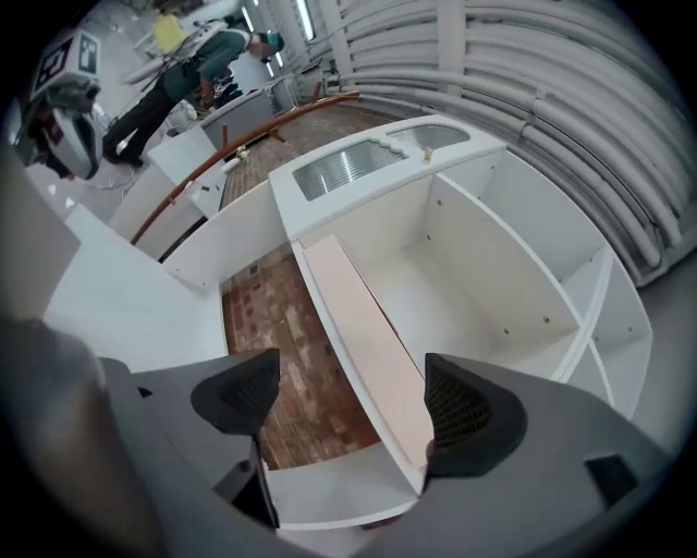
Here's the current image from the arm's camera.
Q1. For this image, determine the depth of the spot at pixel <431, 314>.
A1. ~39.1 centimetres

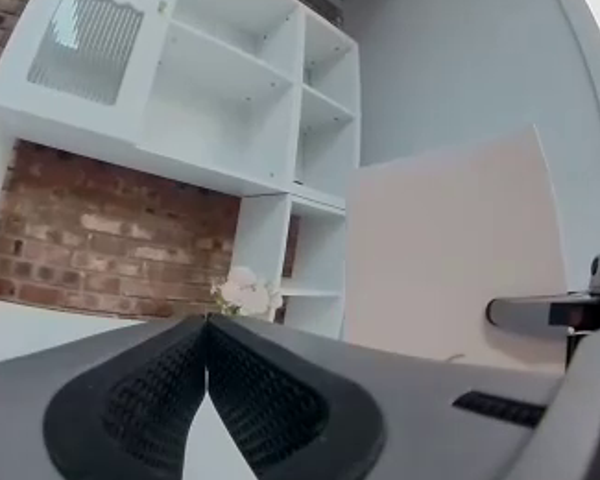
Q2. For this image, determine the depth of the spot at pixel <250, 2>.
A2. ~68.7 centimetres

